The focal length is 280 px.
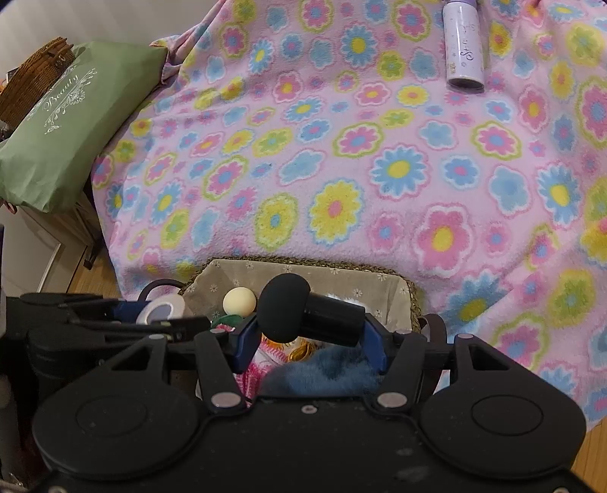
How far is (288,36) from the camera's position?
0.408 metres

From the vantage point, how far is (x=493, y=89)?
316 millimetres

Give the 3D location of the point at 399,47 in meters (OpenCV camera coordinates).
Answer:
(0.146, -0.338, 0.367)

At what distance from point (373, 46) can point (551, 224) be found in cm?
38.8

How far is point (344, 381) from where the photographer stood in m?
0.144

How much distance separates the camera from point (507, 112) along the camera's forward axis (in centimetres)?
29.0

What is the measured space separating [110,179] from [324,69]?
0.460 meters

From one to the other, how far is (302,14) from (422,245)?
45.1 centimetres

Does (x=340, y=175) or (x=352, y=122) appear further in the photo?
(x=352, y=122)

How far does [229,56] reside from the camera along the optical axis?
46.2 cm

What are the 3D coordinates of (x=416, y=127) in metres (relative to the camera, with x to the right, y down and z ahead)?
(0.135, -0.158, 0.325)

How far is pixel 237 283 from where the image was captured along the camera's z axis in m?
0.327

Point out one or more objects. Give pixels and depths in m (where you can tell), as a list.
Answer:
- plush [322, 371]: 0.155 m
- green bag [68, 132]
- purple-and-white bottle [464, 49]: 0.299 m
- wicker basket [38, 83]

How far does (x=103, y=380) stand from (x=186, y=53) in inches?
27.63

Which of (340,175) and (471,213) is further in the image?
(340,175)

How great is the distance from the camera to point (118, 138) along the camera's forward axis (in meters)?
0.460

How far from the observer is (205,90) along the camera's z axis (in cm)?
50.1

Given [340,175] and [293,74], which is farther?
[293,74]
